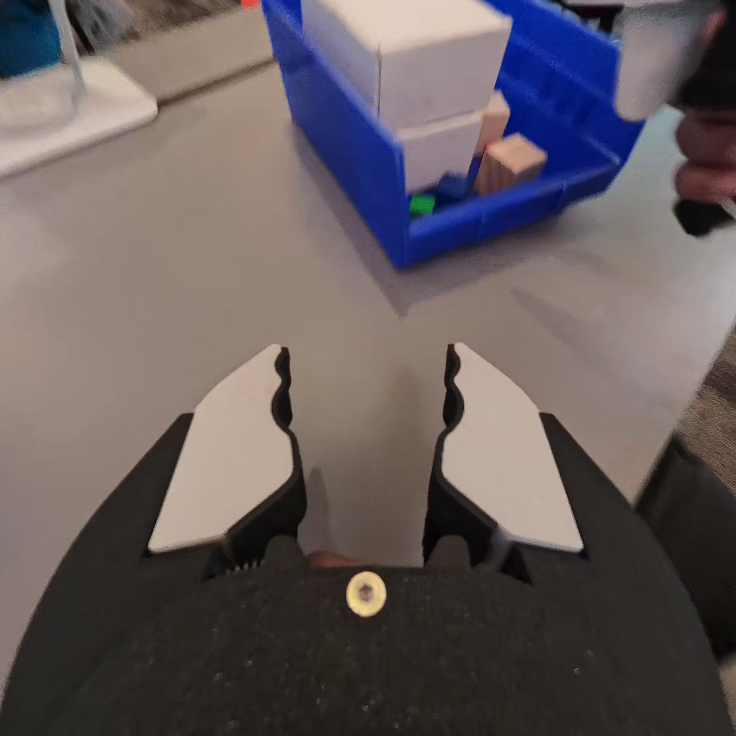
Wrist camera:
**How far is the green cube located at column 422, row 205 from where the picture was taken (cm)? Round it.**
Somewhere near 28 cm.

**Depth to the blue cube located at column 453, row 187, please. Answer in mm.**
281 mm or so.

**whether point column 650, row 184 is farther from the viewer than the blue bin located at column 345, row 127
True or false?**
true

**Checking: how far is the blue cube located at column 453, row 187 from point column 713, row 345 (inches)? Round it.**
Roughly 9 in.

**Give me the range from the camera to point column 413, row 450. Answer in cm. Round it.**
Looks like 20 cm.

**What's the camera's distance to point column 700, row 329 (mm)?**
249 mm or so.

